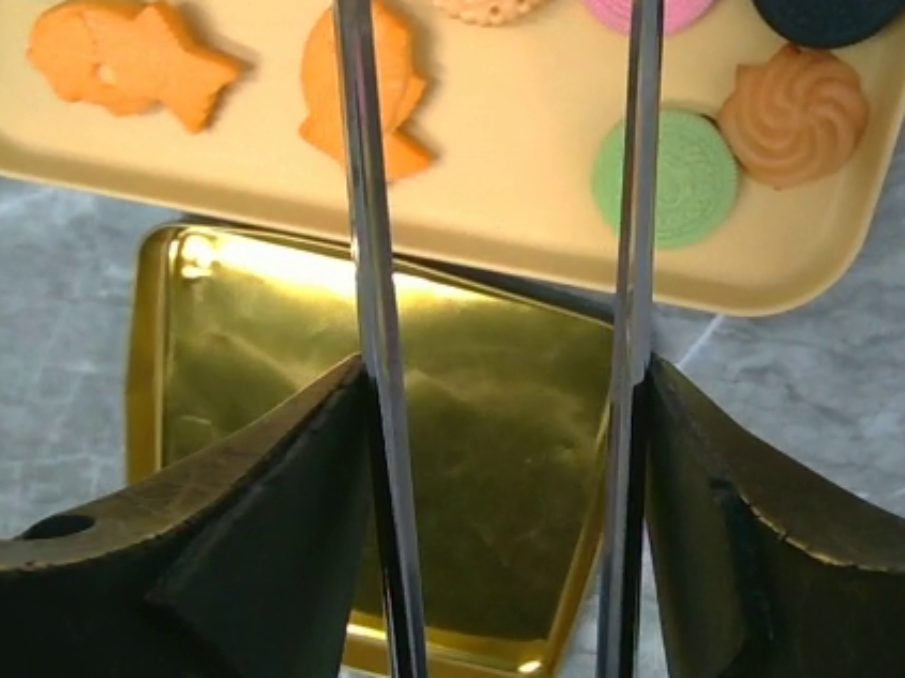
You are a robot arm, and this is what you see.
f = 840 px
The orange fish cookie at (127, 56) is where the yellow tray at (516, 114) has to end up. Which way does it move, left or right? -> left
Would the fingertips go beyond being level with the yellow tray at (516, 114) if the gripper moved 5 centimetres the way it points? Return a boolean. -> false
